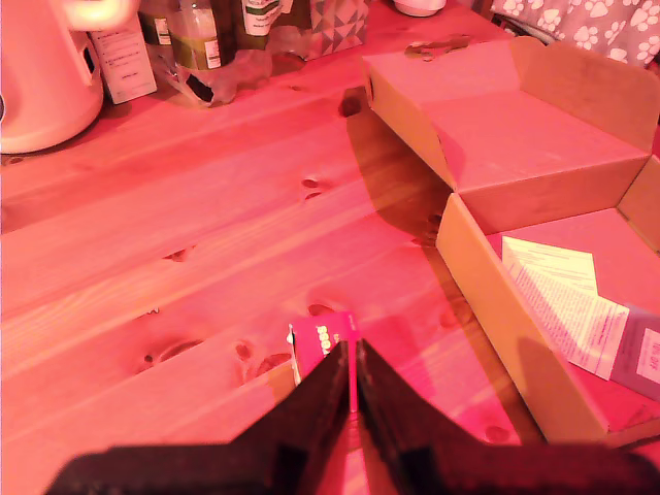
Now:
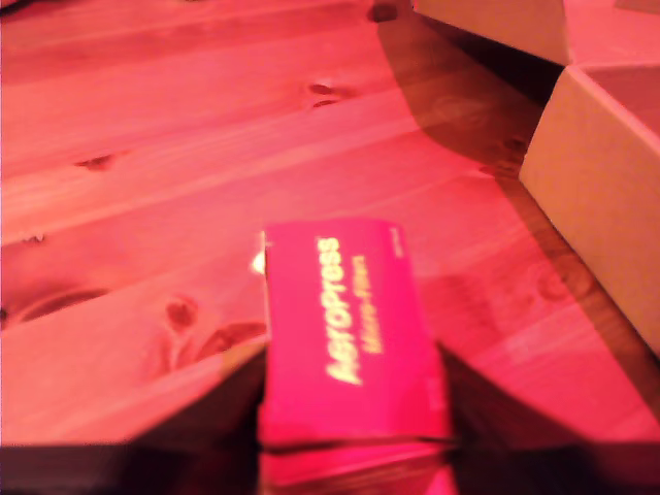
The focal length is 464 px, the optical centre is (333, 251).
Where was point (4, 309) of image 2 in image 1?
[149, 355]
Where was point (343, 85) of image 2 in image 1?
[324, 178]
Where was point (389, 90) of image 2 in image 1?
[355, 180]
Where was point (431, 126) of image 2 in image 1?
[383, 208]
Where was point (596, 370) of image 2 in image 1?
[466, 367]
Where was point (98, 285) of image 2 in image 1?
[196, 337]
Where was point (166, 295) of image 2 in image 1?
[234, 340]
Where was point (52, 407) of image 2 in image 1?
[188, 405]
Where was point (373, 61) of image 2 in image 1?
[344, 155]
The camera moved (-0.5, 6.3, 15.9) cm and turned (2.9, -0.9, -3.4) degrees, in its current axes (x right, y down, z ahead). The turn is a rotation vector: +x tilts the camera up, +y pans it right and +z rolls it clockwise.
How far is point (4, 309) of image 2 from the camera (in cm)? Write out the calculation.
Match in image 1: (149, 355)
Lens distortion: small
With the camera's turn undone = (149, 355) rotated by (-2.9, 0.9, 3.4) degrees = (149, 368)
Disparity in x = 149 - 4 = 145 px
Pixels from centre = 149 - 333 = -184 px
Depth = (focal length * move right - pixels from centre * move ahead) / disparity = (464 * (-0.5) - (-184) * 15.9) / 145 = (-232 - (-2925.6)) / 145 = 2693.6 / 145 = 18.6 cm
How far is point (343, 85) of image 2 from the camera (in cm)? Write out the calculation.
Match in image 1: (324, 178)
Lens distortion: small
With the camera's turn undone = (324, 178) rotated by (-2.9, 0.9, 3.4) degrees = (335, 202)
Disparity in y = 202 - 85 = 117 px
Pixels from centre = 202 - 251 = -49 px
Depth = (focal length * move down - pixels from centre * move ahead) / disparity = (464 * 6.3 - (-49) * 15.9) / 117 = (2923.2 - (-779.1)) / 117 = 3702.3 / 117 = 31.6 cm
